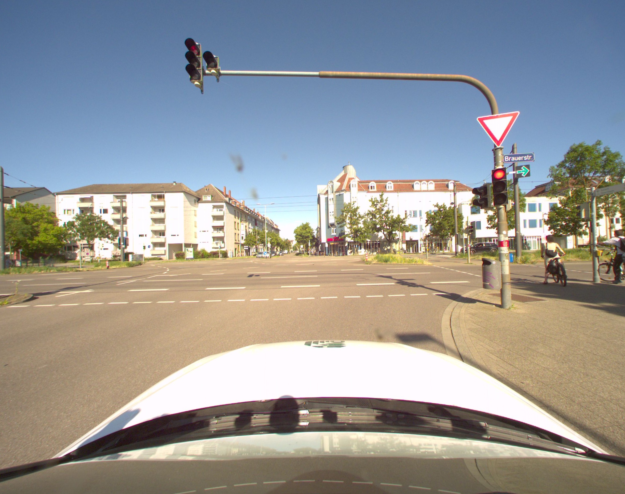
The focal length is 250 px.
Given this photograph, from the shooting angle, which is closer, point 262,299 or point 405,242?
point 262,299

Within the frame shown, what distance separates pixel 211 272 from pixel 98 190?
58864mm

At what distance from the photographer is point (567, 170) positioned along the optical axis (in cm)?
1664

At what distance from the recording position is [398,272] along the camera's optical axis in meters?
13.5

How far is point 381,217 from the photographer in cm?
4892

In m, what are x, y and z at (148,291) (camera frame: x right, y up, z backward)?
(-6.34, -1.69, -9.84)

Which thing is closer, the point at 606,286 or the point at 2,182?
the point at 606,286

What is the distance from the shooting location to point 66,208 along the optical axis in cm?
5582

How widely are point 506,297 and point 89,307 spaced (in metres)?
11.6

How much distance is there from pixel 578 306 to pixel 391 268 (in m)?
10.6

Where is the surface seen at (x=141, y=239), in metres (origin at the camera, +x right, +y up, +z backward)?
(-37.30, 1.62, -55.54)

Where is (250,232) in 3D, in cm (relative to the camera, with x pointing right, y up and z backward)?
(-1839, 418, -7516)

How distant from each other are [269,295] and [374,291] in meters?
3.44

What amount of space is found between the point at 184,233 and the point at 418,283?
186 ft

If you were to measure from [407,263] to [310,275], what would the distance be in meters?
8.63

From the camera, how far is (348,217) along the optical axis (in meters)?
44.3

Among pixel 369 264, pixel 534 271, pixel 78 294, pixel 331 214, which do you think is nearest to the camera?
pixel 78 294

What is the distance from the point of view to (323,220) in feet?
184

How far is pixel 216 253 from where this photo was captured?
2281 inches

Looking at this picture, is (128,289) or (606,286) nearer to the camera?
(606,286)

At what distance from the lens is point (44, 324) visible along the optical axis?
545 centimetres

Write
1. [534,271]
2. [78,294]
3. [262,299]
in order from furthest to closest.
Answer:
[534,271] > [78,294] > [262,299]

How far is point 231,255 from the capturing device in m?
65.2
